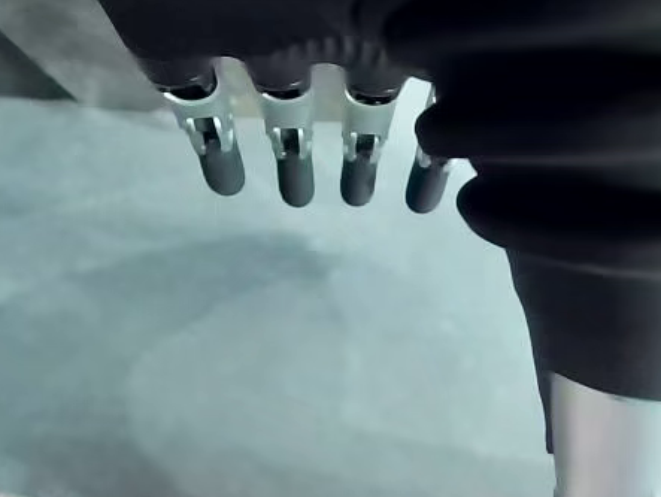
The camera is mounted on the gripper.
Q1. Is the point at (203, 5) nearer the camera than the point at (634, 293), or is it the reverse?
A1. point at (634, 293)

Q2. Kindly provide the distance between the point at (575, 117) and the point at (612, 479). (Unit: mm)
A2. 68

Q3. The point at (575, 117) closer than 30 mm to the lens? True or false?
A3. False

Q4. 30 mm — is the point at (612, 479) closer than that to the camera? True or false?
A4. False

